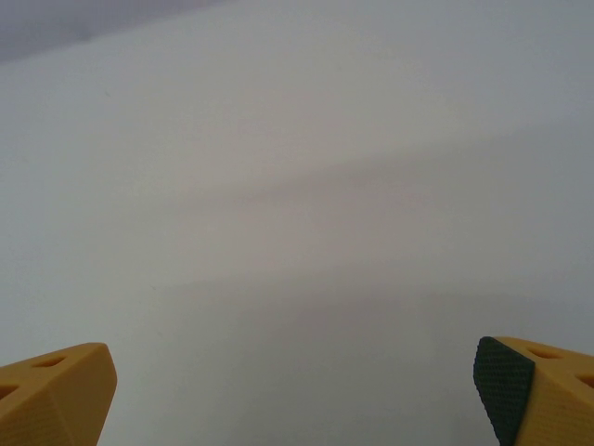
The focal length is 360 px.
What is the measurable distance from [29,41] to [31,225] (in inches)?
12.39

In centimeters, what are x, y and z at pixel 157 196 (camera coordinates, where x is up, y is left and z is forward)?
(1.5, 8.2, 20.9)

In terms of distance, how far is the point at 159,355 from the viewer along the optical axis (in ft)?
0.499

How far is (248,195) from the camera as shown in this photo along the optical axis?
0.644ft

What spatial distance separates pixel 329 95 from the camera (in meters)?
0.234

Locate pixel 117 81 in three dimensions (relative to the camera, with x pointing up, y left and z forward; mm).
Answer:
(119, 154, 304)

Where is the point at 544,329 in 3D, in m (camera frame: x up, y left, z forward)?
(-0.038, -0.088, 0.128)

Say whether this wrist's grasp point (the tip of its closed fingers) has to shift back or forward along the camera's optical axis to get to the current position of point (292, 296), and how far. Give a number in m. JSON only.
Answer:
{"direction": "forward", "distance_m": 0.061}

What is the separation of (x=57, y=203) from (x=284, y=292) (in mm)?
166

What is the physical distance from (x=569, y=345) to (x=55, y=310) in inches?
8.66

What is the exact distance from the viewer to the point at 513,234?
0.502 ft

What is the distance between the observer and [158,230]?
0.193 metres

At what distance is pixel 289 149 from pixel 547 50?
16.8 centimetres

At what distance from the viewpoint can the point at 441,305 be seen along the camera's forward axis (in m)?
0.142

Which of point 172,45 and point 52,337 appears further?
point 172,45

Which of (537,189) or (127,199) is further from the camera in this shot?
(127,199)

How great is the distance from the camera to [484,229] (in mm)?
157

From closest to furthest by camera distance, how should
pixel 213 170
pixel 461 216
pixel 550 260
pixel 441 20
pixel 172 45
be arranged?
pixel 550 260
pixel 461 216
pixel 213 170
pixel 441 20
pixel 172 45

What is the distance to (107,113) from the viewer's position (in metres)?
0.275

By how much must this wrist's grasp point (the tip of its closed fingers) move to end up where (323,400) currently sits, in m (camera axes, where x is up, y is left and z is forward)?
(-0.029, -0.008, 0.037)

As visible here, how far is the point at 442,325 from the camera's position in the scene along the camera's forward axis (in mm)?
137

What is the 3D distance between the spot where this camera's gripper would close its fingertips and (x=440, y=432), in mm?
60

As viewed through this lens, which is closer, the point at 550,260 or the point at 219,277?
the point at 550,260

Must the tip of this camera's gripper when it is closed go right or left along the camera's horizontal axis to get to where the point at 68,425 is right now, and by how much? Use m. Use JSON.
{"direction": "left", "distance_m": 0.051}

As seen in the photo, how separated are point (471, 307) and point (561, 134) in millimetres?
108

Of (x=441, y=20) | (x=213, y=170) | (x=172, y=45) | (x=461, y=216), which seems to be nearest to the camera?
(x=461, y=216)

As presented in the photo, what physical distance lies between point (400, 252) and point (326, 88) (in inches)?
5.11
